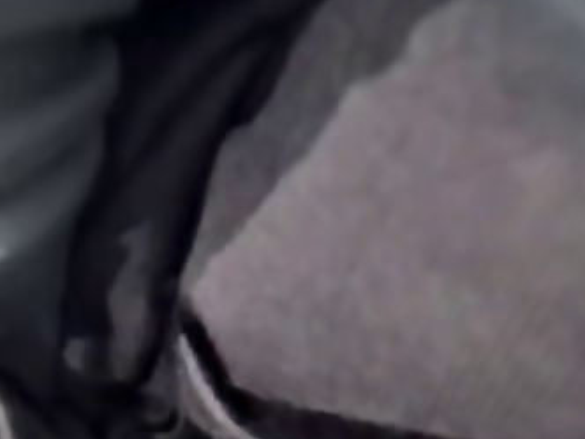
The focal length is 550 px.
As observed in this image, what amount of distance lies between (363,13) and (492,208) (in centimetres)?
2.3

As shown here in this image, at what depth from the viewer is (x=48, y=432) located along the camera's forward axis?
0.200ft

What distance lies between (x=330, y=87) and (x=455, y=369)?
0.03 meters

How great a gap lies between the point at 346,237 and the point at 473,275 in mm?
13

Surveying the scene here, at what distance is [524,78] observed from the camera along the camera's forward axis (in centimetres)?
5.6

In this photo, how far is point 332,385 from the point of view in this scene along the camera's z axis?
0.209ft

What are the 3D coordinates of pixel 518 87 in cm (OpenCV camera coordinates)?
(1.9, -1.1, 5.6)

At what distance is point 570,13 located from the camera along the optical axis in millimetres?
55

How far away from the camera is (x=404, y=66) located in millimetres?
59

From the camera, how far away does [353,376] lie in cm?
6.2

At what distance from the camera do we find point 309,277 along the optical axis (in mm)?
63

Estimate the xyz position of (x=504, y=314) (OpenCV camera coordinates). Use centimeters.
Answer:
(1.9, 0.9, 5.5)

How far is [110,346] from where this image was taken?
0.244 ft

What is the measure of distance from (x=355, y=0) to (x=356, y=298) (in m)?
0.03

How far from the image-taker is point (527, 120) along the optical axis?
0.181 ft

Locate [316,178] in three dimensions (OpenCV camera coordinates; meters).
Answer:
(0.002, -0.004, 0.062)
